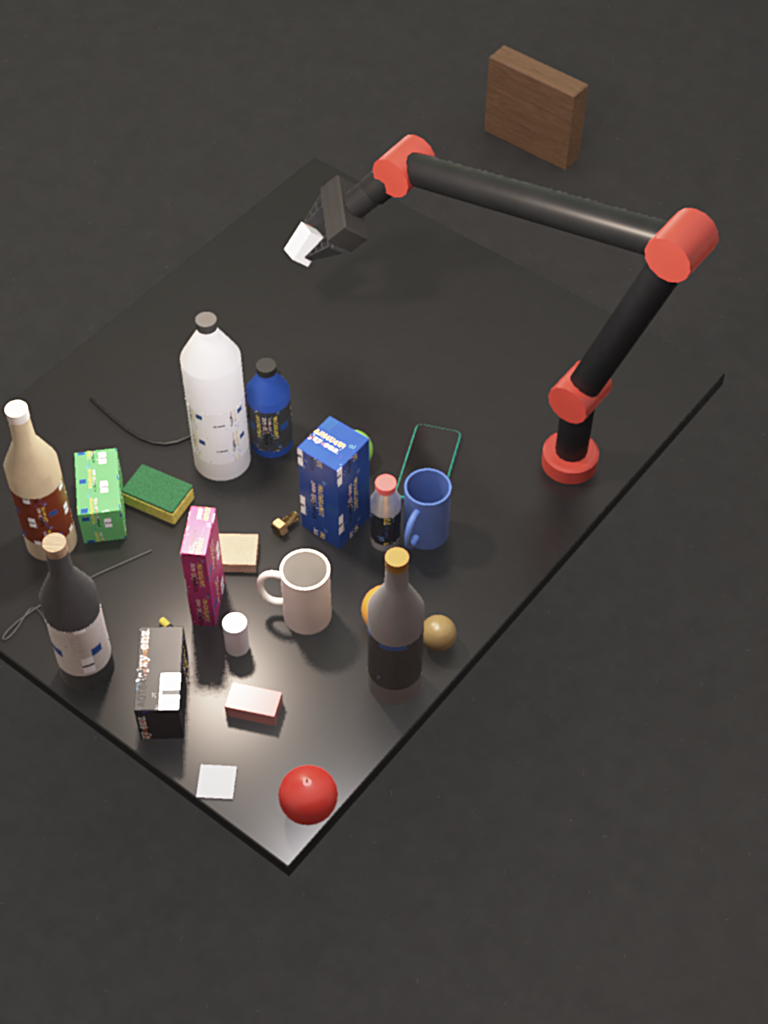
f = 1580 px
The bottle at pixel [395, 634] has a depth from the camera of 2.1 m.
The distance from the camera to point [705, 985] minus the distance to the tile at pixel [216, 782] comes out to 0.6 m.
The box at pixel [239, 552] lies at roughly 2.4 m from the camera.
